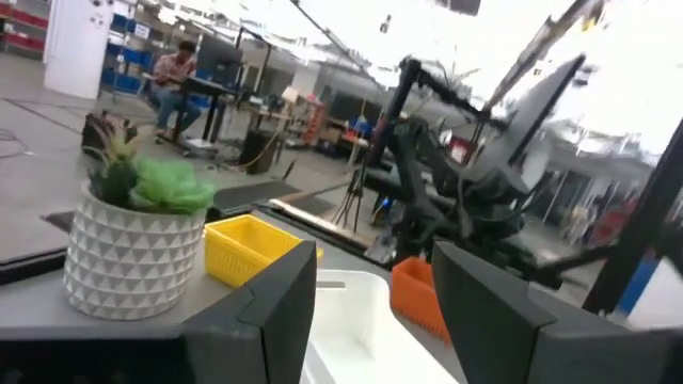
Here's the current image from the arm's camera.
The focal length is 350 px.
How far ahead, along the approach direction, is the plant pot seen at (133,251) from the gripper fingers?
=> Close to 214 mm.
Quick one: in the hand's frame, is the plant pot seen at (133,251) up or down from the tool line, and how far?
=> Go 119 mm down.
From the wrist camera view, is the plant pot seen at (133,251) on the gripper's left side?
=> Yes
